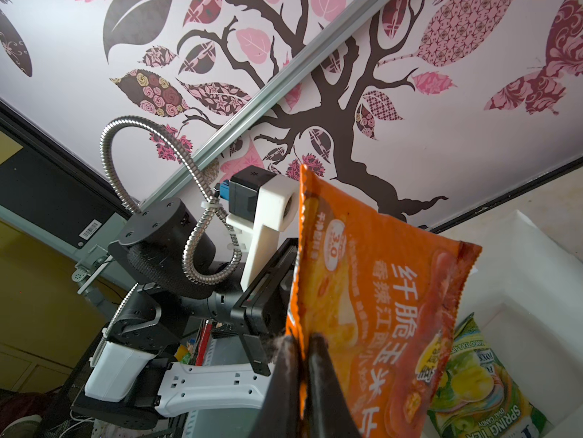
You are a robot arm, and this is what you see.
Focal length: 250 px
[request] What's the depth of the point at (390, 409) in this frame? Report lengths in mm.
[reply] 125mm
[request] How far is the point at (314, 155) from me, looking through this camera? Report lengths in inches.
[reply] 20.4in
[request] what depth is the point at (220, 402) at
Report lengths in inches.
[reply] 15.9in
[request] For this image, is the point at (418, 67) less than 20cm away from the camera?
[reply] no
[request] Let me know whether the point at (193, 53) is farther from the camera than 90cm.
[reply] no
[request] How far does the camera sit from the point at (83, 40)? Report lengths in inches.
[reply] 16.4in
